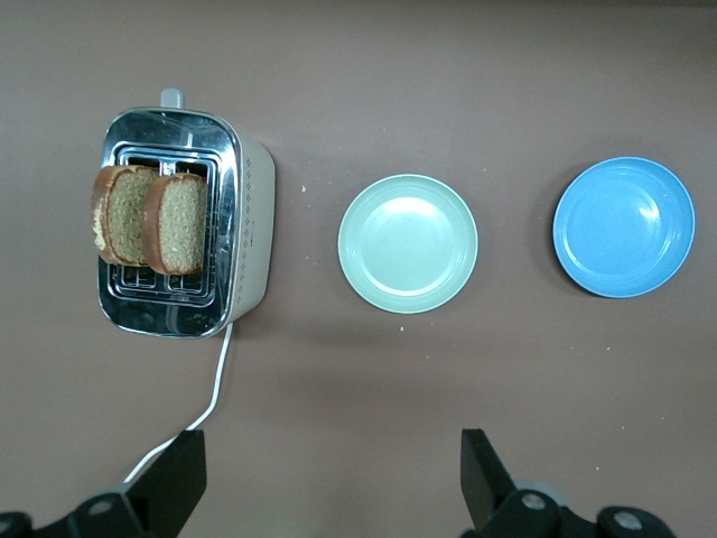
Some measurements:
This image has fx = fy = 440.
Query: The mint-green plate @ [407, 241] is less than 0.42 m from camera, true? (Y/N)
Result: N
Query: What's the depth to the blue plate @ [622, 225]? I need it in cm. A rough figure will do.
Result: 62 cm
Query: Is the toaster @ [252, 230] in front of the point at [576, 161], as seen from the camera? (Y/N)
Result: Y
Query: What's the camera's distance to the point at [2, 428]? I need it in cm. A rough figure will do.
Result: 70 cm
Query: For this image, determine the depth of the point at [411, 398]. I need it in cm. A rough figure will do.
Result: 67 cm
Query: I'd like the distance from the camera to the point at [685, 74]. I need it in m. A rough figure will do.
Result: 0.61 m
